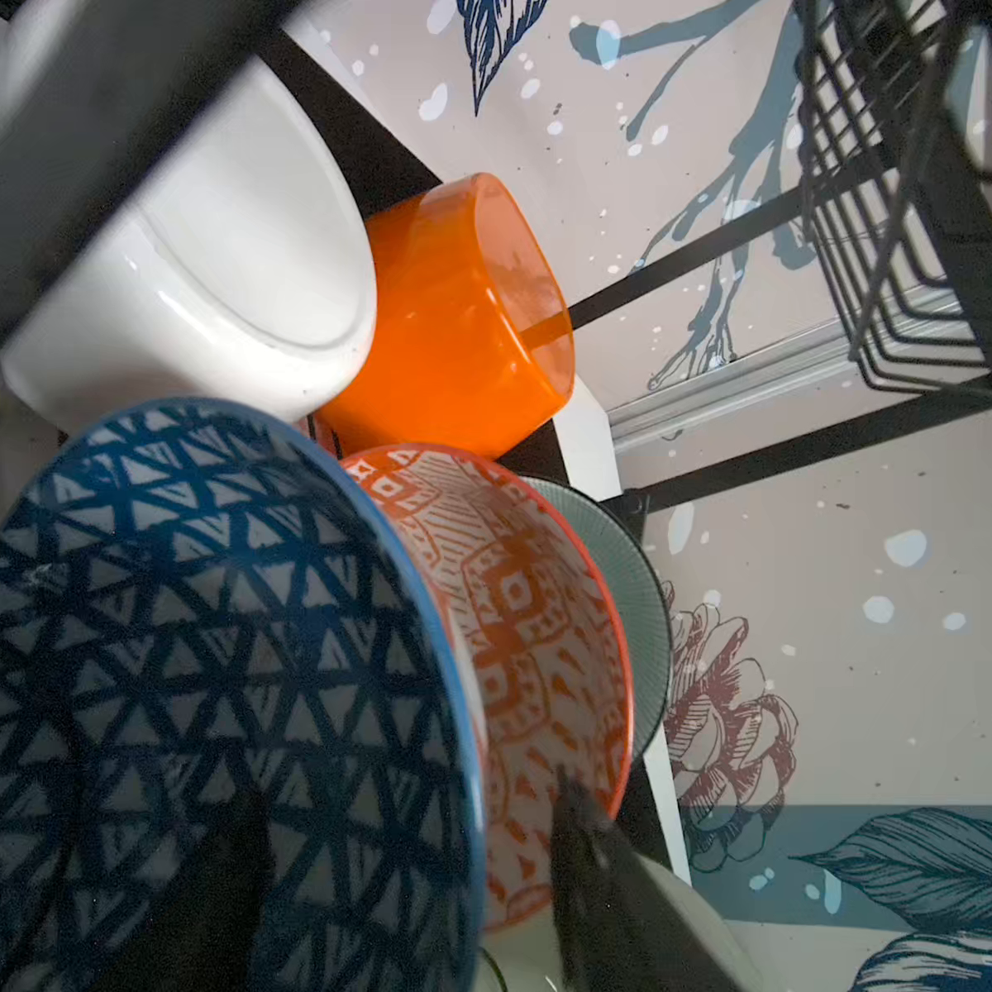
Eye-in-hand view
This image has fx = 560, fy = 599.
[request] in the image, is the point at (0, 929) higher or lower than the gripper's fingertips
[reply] lower
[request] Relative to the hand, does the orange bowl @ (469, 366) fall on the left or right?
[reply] right
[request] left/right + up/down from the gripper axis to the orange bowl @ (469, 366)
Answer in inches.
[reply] right by 0.9 in, up by 1.3 in
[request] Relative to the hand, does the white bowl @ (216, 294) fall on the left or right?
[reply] left
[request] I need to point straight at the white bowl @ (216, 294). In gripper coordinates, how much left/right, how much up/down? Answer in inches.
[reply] left by 1.6 in, up by 2.7 in
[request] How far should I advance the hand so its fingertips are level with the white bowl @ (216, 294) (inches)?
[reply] around 2.6 in
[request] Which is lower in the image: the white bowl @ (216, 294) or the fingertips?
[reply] the fingertips
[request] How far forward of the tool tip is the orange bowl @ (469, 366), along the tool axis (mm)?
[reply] around 136 mm
